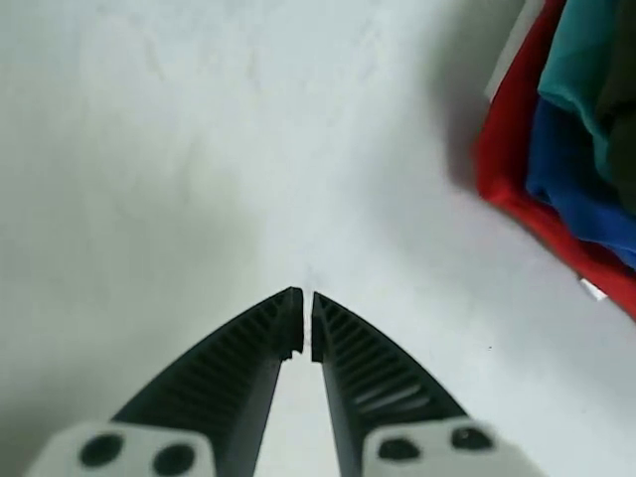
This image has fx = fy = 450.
What's the distance to point (552, 442) from the camera position?
Answer: 191 millimeters.
distance from camera to point (437, 150)?
Answer: 195 millimeters.
In this photo, does point (202, 257) lie less than 400 millimeters from the point the shot was taken from? (Y/N)
Answer: Y.
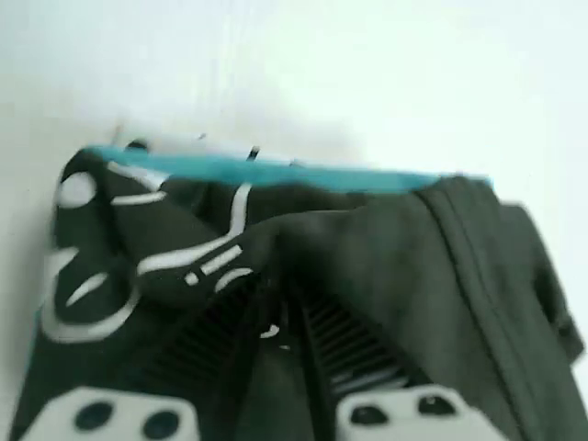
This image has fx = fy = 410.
What's the distance to point (387, 33) from the camera position?
Answer: 232 millimeters.
distance from camera to point (265, 27)?
Answer: 216 millimeters.
In this photo, does point (371, 149) lie less than 100 millimeters from the point the shot was taken from? (Y/N)
Answer: N.
